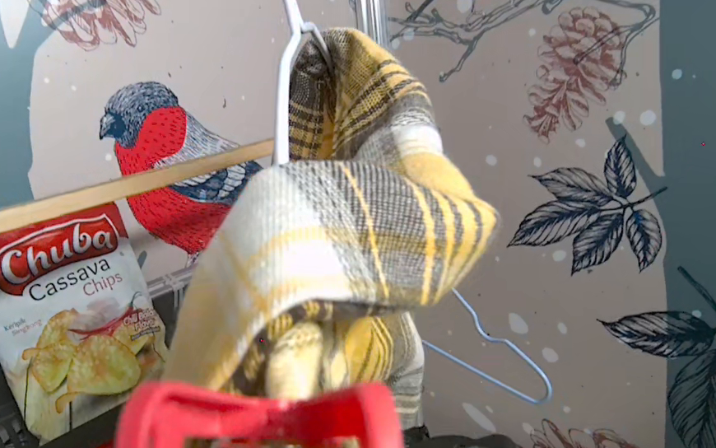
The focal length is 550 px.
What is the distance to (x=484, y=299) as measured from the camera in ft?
3.194

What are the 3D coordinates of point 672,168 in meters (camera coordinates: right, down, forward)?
(0.374, -0.065, 0.750)

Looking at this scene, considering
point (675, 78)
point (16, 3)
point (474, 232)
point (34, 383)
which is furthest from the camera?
point (675, 78)

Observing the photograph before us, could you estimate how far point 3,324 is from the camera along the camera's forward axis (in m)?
0.514

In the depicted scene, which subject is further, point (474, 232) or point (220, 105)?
point (220, 105)

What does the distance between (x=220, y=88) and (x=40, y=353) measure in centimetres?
41.5

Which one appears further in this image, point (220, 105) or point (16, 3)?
point (220, 105)

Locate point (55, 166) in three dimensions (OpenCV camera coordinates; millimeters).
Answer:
(-362, -64, 610)

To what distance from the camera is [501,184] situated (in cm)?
89.4

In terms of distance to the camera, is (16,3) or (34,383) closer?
(34,383)

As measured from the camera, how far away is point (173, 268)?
2.473ft

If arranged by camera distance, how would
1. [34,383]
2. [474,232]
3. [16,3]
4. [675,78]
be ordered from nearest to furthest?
[474,232], [34,383], [16,3], [675,78]

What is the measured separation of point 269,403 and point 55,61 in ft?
2.119

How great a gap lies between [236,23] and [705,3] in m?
0.564

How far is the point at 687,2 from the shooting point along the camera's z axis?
27.25 inches

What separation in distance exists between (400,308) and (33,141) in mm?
620

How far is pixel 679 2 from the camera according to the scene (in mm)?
698

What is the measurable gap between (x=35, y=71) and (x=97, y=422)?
0.371m

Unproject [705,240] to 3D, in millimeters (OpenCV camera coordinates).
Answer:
(408, 17, 748)

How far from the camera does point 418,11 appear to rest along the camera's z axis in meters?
0.903

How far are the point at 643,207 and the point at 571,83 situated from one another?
0.176 meters

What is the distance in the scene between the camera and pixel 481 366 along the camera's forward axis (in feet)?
3.326

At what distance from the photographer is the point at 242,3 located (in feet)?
2.554
